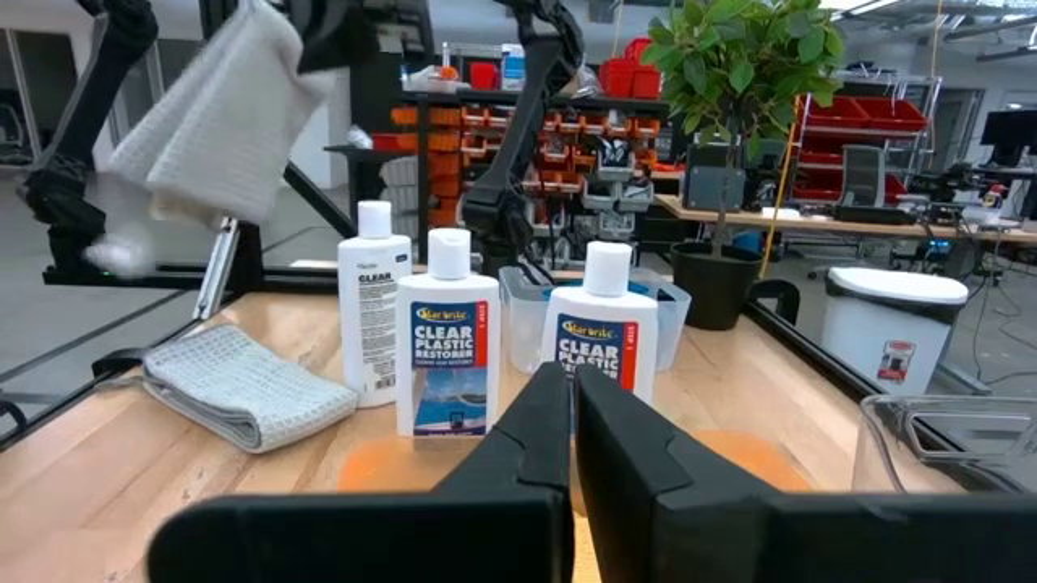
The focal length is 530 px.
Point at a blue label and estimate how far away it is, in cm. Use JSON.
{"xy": [448, 324], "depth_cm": 33.5}
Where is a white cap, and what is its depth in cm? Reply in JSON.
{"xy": [606, 272], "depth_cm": 30.8}
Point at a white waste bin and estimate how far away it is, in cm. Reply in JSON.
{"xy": [891, 308], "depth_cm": 188.2}
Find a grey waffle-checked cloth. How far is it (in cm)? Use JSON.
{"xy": [264, 404], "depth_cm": 41.2}
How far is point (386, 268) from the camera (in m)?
0.434
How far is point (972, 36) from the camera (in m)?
4.626
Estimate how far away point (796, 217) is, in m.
2.324
